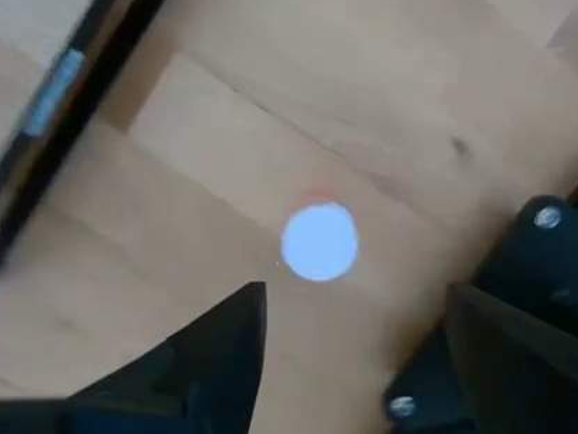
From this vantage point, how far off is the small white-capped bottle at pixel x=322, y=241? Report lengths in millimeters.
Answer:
Roughly 158 millimeters.
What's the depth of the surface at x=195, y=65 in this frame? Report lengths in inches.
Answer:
The surface at x=195, y=65 sits about 8.2 inches away.
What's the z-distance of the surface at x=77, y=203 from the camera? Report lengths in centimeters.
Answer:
22.4 centimeters from the camera.
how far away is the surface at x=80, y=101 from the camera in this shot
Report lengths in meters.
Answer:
Depth: 0.215 meters.
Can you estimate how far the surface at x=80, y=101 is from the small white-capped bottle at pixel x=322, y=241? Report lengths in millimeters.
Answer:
It comes to 135 millimeters.
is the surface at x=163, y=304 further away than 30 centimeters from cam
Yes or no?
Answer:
no
